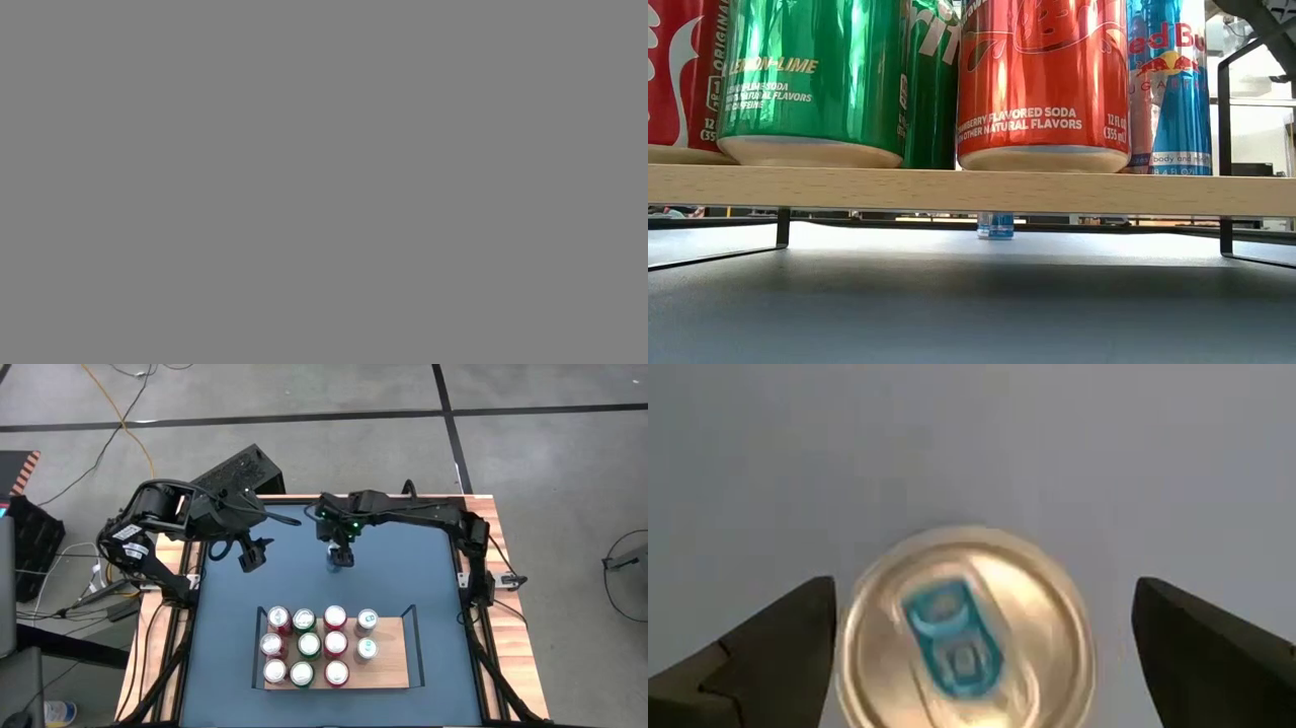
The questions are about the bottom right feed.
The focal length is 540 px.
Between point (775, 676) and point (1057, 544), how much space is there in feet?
0.592

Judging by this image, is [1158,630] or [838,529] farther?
[838,529]

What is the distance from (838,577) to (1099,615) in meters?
0.117

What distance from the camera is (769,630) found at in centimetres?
7.7

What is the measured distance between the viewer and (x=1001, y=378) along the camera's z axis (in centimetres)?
23.5

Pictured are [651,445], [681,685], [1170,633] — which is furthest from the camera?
[651,445]

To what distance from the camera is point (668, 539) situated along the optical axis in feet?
0.763

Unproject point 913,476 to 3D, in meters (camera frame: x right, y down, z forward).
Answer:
(-0.027, -0.031, 0.236)

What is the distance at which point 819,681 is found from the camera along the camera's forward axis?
93 millimetres

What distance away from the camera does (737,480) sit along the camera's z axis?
23.3 cm

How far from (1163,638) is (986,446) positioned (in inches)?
6.14

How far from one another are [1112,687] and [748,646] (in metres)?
0.203

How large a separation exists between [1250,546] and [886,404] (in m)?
0.174

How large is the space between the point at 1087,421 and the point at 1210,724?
0.577 feet

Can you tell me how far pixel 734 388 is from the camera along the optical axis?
0.230m

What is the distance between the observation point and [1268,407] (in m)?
0.241

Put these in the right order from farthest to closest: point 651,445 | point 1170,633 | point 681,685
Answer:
point 651,445 > point 1170,633 > point 681,685

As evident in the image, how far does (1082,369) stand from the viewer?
0.236 m

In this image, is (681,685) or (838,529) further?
(838,529)

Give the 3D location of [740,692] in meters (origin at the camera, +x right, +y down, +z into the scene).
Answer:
(-0.028, 0.018, 0.064)

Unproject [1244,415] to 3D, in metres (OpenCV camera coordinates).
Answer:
(0.121, -0.058, 0.241)

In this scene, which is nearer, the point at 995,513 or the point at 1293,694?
the point at 1293,694

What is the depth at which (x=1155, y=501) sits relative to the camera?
0.241 meters
